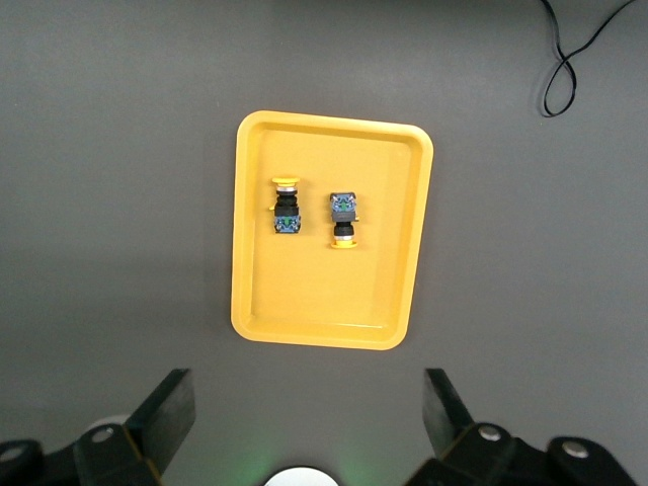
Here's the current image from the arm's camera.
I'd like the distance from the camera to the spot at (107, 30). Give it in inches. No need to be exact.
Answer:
That's 20 inches.
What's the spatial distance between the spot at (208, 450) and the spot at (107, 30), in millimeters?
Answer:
About 665 millimeters.
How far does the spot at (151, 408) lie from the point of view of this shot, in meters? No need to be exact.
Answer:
0.12 meters.
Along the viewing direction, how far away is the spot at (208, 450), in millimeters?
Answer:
673 millimeters, roughly.
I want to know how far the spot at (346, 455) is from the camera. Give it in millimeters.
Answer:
About 678 millimeters from the camera.
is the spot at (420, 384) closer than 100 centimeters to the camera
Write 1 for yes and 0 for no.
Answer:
1
